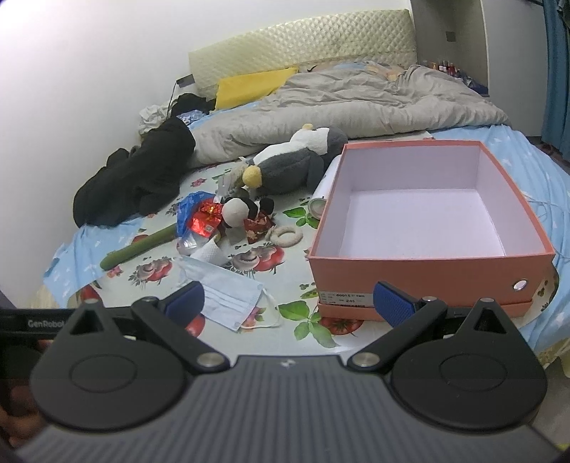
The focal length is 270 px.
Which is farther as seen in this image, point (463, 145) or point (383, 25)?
point (383, 25)

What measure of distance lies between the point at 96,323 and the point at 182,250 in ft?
1.568

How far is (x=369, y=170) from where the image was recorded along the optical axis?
0.564 metres

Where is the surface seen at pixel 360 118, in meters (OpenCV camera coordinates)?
(0.226, -0.327, 0.785)

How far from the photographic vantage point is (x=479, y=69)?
1362 mm

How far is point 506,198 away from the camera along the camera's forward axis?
0.329m

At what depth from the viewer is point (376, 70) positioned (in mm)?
1136

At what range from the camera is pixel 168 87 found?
200.2 centimetres

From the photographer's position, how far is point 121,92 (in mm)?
1579

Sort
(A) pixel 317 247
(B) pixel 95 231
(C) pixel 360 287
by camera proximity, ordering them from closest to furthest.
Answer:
(C) pixel 360 287, (A) pixel 317 247, (B) pixel 95 231

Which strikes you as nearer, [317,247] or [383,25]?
[317,247]

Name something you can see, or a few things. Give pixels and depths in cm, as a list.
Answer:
- empty orange box [427, 220]: 46.3 cm
- blue face mask [224, 292]: 43.9 cm

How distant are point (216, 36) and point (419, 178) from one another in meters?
2.104

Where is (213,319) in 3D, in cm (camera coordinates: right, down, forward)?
(-12.5, 16.3, 39.8)

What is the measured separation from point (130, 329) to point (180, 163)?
88.7 cm

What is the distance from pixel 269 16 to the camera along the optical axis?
1652 mm

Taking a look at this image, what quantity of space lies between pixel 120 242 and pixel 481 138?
1190 millimetres

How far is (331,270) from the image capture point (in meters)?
0.301
